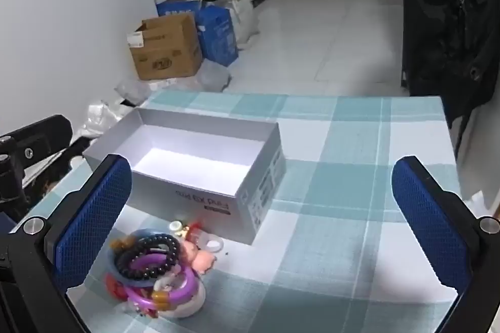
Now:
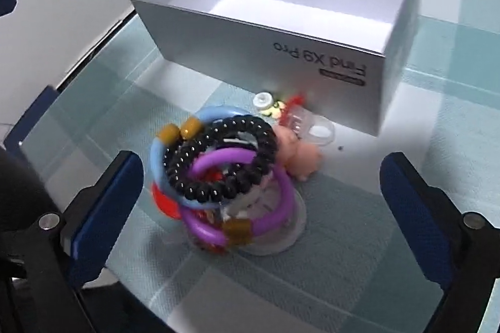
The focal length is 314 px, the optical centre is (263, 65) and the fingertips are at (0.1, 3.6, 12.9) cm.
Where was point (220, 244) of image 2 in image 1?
[151, 308]
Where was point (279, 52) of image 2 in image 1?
[179, 196]
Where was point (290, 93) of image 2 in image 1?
[192, 221]
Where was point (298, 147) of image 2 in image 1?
[198, 253]
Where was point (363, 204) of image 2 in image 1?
[244, 285]
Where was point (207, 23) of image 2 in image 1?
[136, 177]
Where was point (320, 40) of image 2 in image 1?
[199, 189]
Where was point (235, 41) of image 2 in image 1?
[153, 189]
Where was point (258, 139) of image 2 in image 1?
[169, 247]
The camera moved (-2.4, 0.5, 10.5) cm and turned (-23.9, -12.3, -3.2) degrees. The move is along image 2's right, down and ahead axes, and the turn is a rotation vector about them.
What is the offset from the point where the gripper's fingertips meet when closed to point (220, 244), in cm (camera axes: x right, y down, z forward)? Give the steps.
Same point in image 1: (151, 308)
Lens distortion: too large to triangulate
Depth by eye ≈ 12.0 cm
Right of the camera ≈ -1.9 cm
Down from the camera ≈ 7.8 cm
Offset = (right, down, depth) - fingertips = (-1.9, 7.8, 12.0) - (0.1, 3.6, 12.9) = (-2.0, 4.2, -0.9) cm
Between the fingers? no
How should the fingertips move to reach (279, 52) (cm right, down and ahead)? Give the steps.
Same point in image 1: (179, 196)
Lens distortion: too large to triangulate
Depth by eye ≈ 16.0 cm
Right of the camera = (x - centre x) * depth / focal length = (279 - 263) * 16.0 / 314 = 0.8 cm
Down from the camera = (y - centre y) * depth / focal length = (52 - 65) * 16.0 / 314 = -0.7 cm
Offset = (right, down, depth) - fingertips = (0.8, -0.7, 16.0) - (0.1, 3.6, 12.9) = (0.7, -4.3, 3.1) cm
Between the fingers? no
